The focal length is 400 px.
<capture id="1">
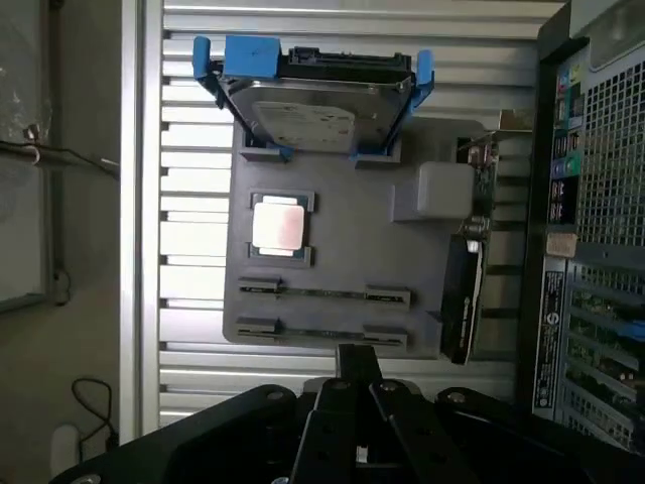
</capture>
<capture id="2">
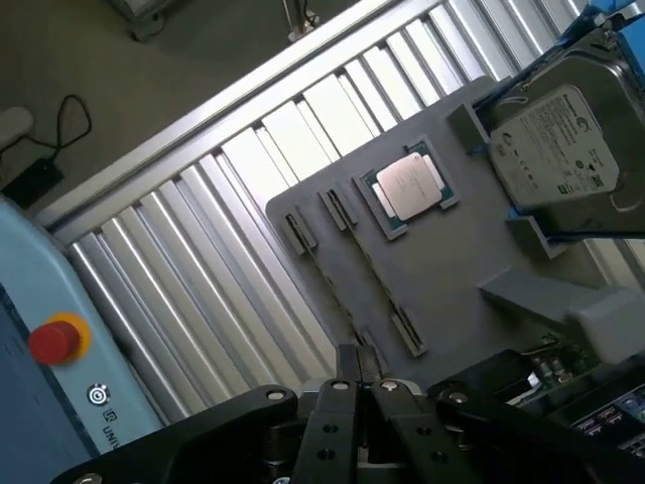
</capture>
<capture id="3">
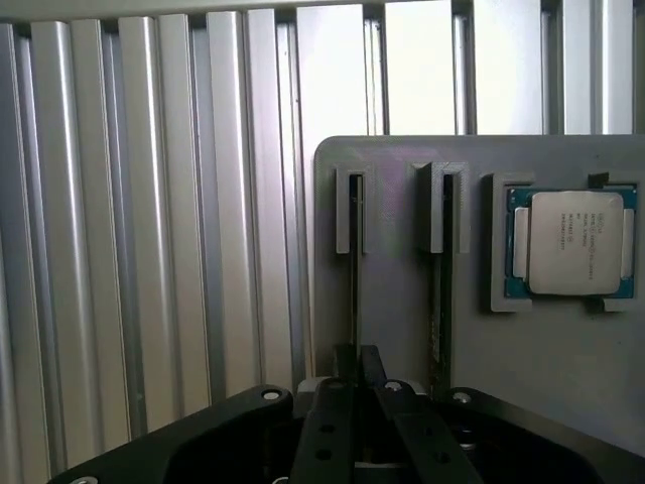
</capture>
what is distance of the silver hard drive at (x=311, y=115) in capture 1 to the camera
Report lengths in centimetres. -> 24.0
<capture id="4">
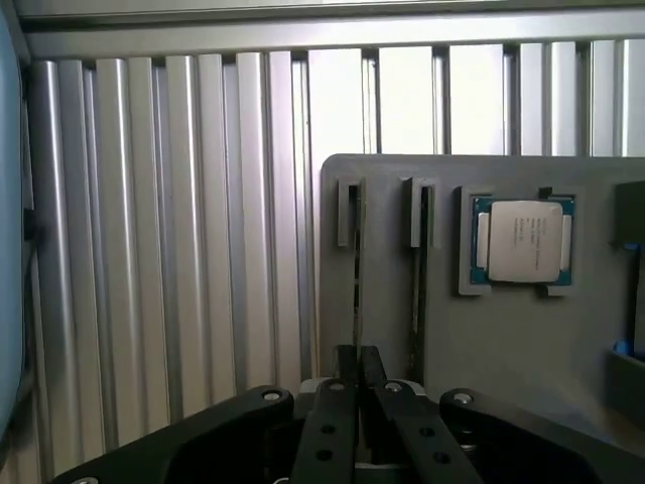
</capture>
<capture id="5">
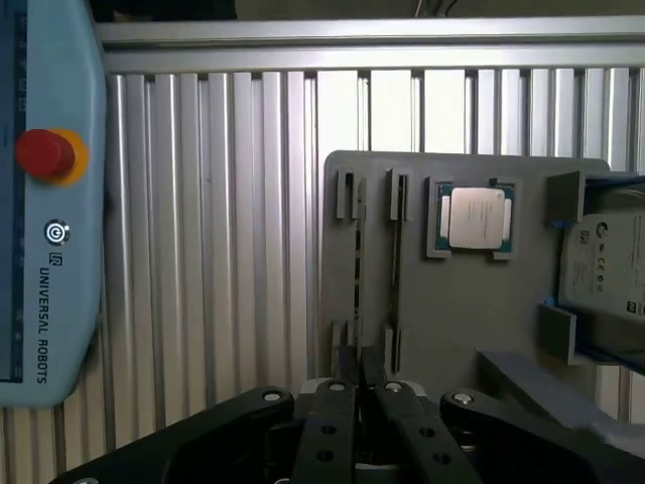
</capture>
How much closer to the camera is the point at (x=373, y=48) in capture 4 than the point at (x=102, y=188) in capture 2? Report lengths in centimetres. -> 10.5
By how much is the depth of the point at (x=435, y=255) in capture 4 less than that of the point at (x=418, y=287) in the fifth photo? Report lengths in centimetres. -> 7.3
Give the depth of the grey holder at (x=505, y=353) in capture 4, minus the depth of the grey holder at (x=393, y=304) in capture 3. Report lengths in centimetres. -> 4.5
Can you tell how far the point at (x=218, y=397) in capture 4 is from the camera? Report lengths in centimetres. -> 23.1
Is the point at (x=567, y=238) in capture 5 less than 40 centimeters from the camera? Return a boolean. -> true
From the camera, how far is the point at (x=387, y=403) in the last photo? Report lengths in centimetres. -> 10.1
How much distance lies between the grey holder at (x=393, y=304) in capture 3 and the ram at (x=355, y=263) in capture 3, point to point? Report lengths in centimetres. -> 2.8
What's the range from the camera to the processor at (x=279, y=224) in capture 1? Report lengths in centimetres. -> 33.3
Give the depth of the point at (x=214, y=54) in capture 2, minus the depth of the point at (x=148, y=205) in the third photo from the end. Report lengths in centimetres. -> 96.7
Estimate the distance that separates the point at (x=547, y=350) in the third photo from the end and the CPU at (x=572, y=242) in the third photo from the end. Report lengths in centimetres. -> 5.0
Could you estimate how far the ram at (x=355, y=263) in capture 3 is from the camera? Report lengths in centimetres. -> 16.3
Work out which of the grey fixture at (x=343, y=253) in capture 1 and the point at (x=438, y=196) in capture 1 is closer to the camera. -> point at (x=438, y=196) in capture 1
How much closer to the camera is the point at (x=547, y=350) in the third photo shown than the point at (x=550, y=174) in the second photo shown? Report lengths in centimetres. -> 6.9
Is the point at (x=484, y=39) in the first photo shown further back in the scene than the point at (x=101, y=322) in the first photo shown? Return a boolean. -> false
